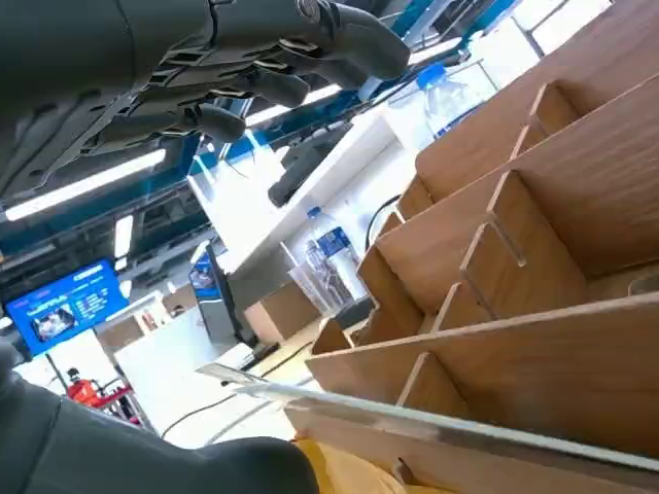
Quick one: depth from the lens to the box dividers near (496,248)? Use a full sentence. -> In this image, the depth of the box dividers near (496,248) is roughly 15.2 centimeters.
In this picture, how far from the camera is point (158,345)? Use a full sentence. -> Along the camera's viewing axis, point (158,345) is 152.6 centimeters out.
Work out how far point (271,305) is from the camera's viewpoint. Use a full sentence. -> The camera sees point (271,305) at a depth of 116.7 centimeters.
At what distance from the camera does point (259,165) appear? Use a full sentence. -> The camera's distance to point (259,165) comes out to 450.2 centimeters.
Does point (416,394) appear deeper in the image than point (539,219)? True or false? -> false
